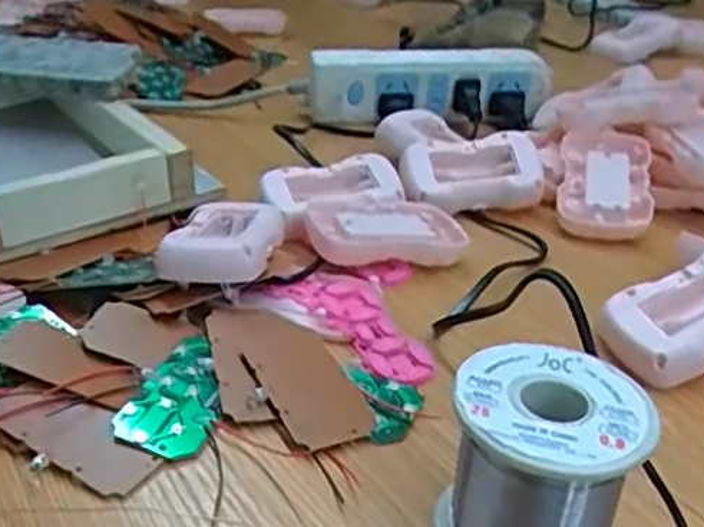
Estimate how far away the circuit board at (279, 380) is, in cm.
36.5
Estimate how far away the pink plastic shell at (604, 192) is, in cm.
51.2
